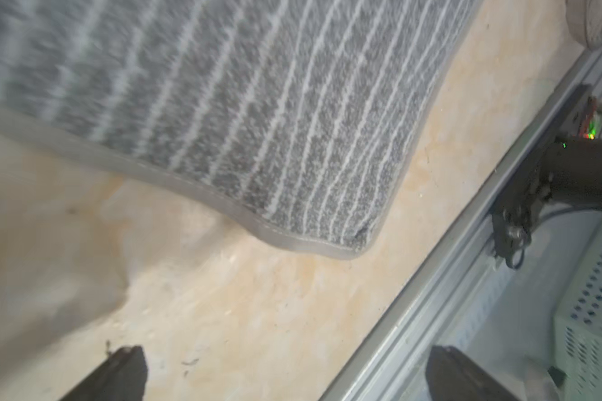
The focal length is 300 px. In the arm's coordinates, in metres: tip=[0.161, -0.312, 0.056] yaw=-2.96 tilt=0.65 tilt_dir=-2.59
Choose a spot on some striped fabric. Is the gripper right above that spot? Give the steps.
Striped fabric: pixel (232, 38)
Spot straight below the gripper: (218, 283)
Offset right in the image ≈ 0.003 m
Offset up in the image ≈ 0.087 m
Image right, in the arm's axes = (cos(yaw), sin(yaw)) = (cos(-2.96), sin(-2.96)) = (-0.984, -0.181)
Image up, in the arm's axes = (-sin(yaw), cos(yaw)) = (0.181, -0.984)
Move = offset right × image right + offset up × image up = 0.003 × (-0.984, -0.181) + 0.087 × (0.181, -0.984) = (0.013, -0.086) m
Target = tip + move = (0.161, -0.312) + (0.013, -0.086) = (0.174, -0.398) m
Length of the move = √(0.013² + (-0.086)²) = 0.087 m
Lined up (within 0.02 m)? 0.087 ≥ 0.02, so no
